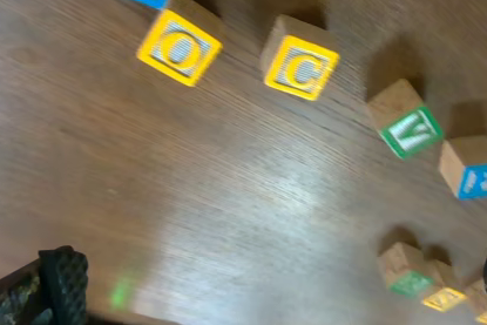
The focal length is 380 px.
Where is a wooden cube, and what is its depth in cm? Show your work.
Pixel: (410, 130)
Endpoints: (384, 91), (421, 149)
Span in pixels = √((421 − 384)² + (149 − 91)²) = 69 px
True span ≈ 4.2 cm
Distance = focal length × true span ÷ span in pixels = 380 × 4.2 ÷ 69 = 23.1 cm
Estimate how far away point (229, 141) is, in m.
0.258
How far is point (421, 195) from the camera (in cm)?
30.6
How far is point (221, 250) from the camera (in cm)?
32.8
